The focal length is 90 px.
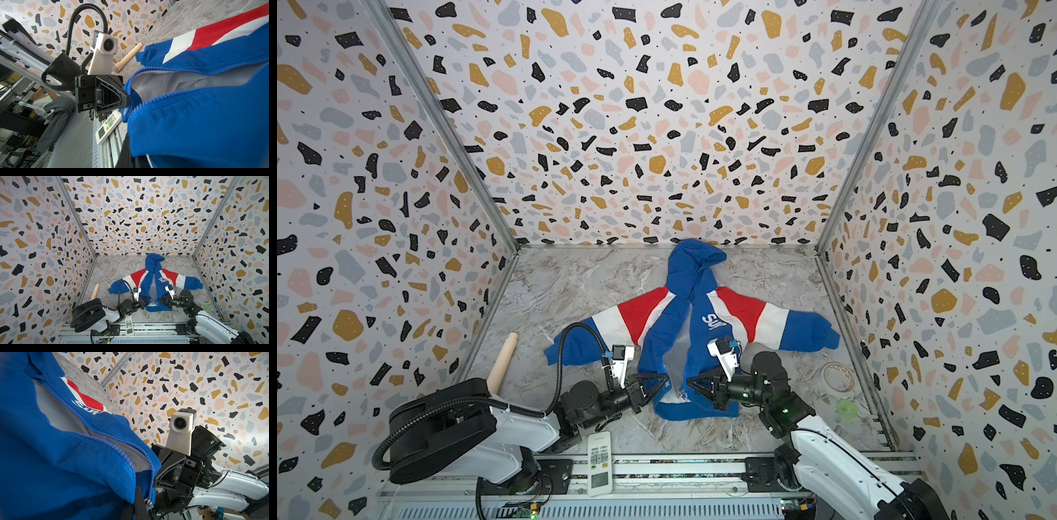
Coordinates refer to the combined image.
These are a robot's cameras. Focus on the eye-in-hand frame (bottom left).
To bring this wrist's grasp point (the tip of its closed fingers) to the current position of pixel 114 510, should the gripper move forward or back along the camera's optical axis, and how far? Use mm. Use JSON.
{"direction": "back", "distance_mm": 17}

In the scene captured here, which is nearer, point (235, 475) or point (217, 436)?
point (235, 475)

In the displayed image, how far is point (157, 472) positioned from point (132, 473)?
6.2 centimetres

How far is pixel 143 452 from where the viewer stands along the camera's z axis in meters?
0.111

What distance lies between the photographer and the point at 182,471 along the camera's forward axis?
0.183 meters

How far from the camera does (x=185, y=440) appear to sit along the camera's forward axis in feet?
0.588

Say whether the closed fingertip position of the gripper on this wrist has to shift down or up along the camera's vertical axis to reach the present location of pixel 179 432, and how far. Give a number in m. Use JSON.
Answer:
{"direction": "up", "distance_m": 0.065}

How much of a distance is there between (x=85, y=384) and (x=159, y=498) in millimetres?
599

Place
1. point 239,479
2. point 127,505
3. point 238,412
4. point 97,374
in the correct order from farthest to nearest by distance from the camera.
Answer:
1. point 97,374
2. point 238,412
3. point 239,479
4. point 127,505

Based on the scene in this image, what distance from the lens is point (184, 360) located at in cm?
60.2

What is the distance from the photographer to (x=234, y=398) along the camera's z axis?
54.6 cm

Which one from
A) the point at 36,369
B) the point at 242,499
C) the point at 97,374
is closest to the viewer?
the point at 36,369

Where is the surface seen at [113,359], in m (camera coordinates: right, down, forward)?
(-0.132, -0.525, 0.647)

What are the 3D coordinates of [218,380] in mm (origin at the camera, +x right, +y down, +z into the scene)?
(512, -336, 564)

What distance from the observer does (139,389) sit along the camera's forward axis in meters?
0.691

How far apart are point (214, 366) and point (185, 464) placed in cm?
70.9

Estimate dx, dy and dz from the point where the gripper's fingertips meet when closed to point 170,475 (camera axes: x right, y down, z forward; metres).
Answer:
(0.072, 0.010, 0.081)

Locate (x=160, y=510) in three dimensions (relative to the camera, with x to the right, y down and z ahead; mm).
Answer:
(103, 247, 354)

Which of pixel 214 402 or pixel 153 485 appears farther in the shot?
pixel 214 402

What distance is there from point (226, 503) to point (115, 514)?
43.2cm

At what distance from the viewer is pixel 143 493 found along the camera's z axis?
11.6cm

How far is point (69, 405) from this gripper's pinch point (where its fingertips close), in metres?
0.185

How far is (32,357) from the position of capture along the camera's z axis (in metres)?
0.217

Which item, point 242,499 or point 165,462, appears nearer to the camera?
point 165,462

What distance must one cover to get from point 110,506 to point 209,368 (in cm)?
82.9

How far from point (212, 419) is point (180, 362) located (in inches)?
15.72

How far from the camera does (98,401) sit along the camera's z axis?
0.507 m
